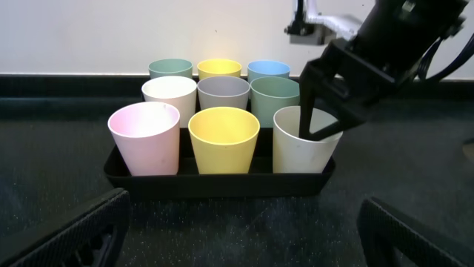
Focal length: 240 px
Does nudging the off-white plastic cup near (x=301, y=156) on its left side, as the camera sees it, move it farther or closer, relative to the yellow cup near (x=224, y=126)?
Farther.

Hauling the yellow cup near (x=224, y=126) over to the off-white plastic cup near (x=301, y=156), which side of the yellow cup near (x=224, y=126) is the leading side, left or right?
Right.

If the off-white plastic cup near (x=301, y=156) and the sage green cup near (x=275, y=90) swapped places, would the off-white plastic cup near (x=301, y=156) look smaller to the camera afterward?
Yes.

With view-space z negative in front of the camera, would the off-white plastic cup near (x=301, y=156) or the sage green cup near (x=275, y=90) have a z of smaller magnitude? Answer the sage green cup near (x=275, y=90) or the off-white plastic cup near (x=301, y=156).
The off-white plastic cup.

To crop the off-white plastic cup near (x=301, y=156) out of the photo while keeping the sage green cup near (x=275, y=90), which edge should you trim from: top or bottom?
Bottom.

